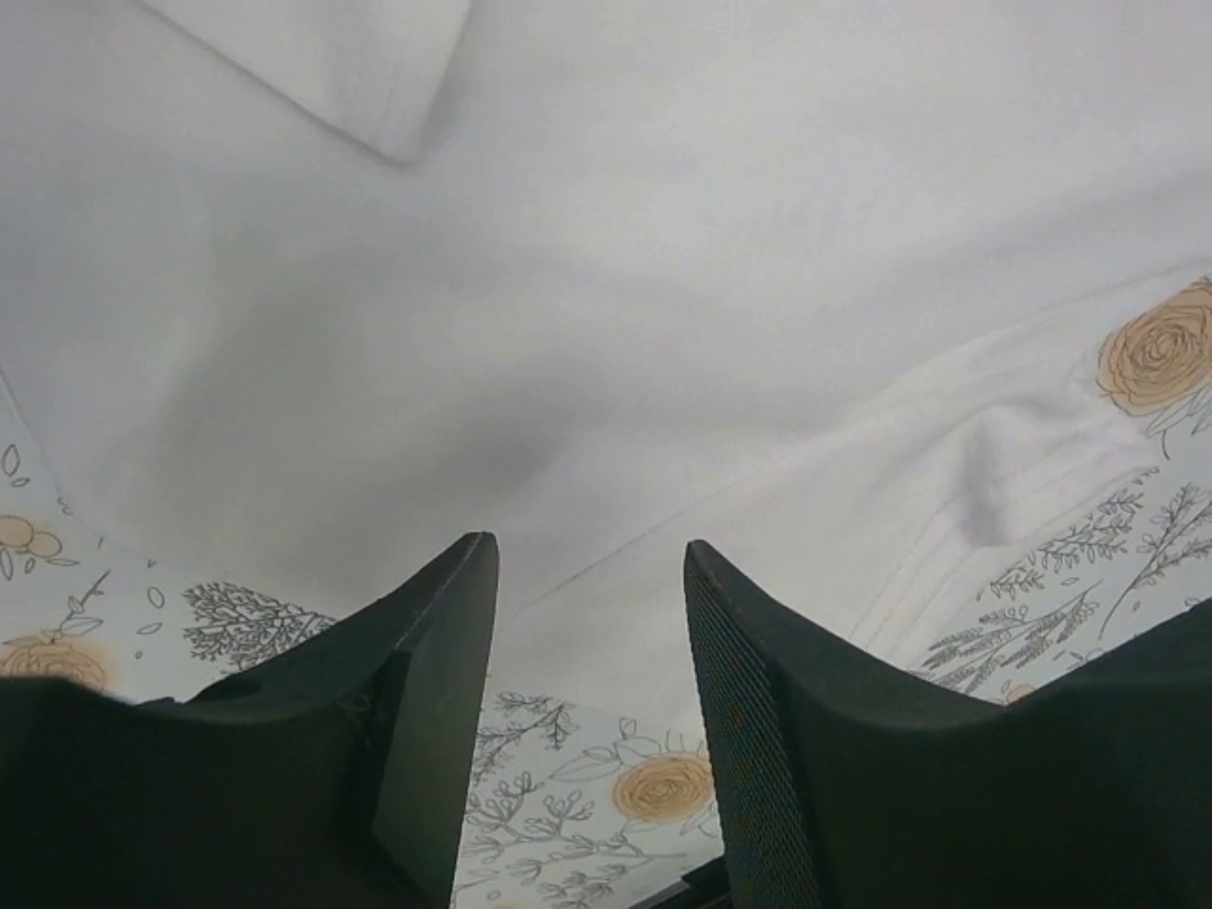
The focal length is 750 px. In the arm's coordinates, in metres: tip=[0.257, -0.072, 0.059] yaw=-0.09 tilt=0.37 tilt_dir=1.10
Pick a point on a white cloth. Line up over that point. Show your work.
White cloth: at (688, 226)
Spot straight below the gripper: (559, 433)
Gap right in the picture ≈ 0.031 m
Gap up in the picture ≈ 0.051 m
Picture right, in the arm's axes = (cos(yaw), sin(yaw)) = (cos(-0.09), sin(-0.09)) = (0.996, -0.090)
Picture up, in the arm's axes = (-sin(yaw), cos(yaw)) = (0.090, 0.996)
Move = gap right × picture right + gap up × picture up = 0.031 × (0.996, -0.090) + 0.051 × (0.090, 0.996) = (0.035, 0.048) m
Goal = tip + move = (0.257, -0.072) + (0.035, 0.048) = (0.292, -0.024) m
Length of the move = √(0.035² + 0.048²) = 0.059 m
Lined up before moving (within 0.02 m)? 0.059 ≥ 0.02, so no
